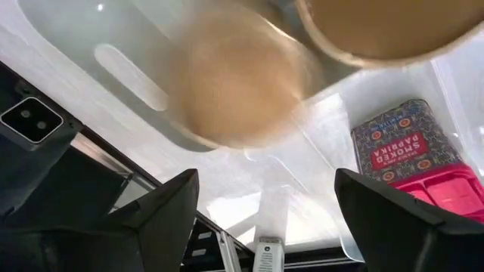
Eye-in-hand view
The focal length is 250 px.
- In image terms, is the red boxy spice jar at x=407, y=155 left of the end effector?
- No.
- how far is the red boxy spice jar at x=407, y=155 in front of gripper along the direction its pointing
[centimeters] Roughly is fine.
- 6 cm.
